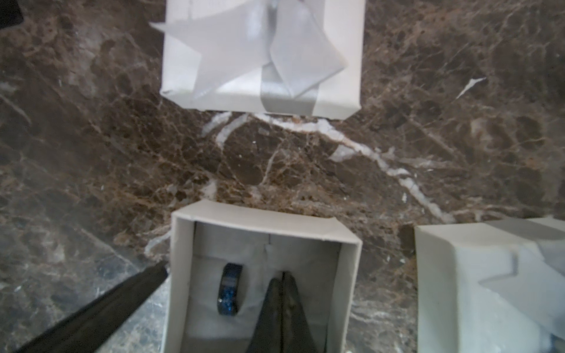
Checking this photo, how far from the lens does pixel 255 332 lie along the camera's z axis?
0.063m

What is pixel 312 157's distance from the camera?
0.108 metres

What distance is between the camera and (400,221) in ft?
0.359

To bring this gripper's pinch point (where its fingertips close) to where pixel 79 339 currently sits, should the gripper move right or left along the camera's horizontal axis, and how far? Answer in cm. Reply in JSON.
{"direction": "left", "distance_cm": 5.0}

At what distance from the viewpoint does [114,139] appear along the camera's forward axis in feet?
0.346

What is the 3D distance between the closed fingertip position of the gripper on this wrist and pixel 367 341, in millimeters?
63

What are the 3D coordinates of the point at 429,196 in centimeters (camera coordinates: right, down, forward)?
(8.2, 1.1, 10.9)

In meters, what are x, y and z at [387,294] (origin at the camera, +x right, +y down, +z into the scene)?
(0.059, 0.062, 0.111)

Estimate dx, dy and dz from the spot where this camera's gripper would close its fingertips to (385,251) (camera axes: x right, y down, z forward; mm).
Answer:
(57, -11, 15)

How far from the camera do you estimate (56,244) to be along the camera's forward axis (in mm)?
107

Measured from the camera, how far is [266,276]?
0.093 m

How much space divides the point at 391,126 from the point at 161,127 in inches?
4.90

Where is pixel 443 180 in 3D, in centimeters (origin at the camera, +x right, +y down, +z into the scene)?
(8.9, 0.3, 10.9)

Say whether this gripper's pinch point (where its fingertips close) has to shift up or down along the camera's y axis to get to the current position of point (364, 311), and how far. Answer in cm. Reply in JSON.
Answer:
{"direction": "down", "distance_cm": 2.0}

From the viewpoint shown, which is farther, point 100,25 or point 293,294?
point 100,25

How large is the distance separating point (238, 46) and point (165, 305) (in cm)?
12.5

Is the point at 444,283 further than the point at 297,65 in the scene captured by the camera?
Yes

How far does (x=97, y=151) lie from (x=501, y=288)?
20.1cm

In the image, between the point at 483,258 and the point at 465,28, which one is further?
the point at 465,28

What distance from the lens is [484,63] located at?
107 millimetres

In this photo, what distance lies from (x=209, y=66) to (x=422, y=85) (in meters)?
0.110

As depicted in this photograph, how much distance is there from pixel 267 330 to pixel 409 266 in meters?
0.089

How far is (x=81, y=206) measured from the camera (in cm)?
10.6

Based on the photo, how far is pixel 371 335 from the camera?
4.39 inches

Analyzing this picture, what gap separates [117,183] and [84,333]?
77 mm
